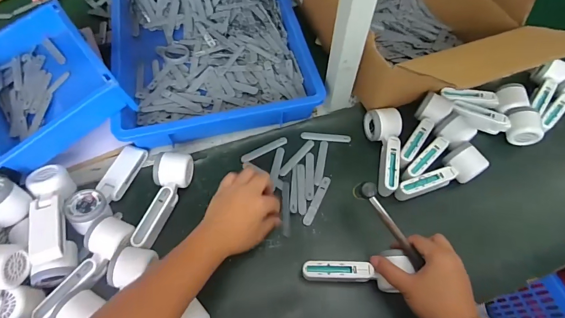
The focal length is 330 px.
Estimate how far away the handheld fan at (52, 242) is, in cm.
51.6
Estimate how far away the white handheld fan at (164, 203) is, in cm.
54.7
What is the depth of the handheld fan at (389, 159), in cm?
60.1
